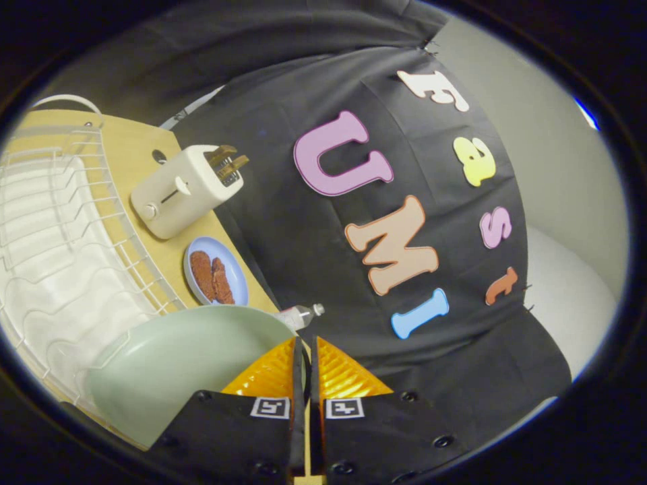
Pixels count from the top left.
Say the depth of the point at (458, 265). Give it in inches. 31.8
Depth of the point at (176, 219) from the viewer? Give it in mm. 331
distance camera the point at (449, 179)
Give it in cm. 72.8
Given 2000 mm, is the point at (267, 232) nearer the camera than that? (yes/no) Yes
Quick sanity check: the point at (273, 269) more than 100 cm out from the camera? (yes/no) No
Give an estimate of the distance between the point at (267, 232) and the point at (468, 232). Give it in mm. 798
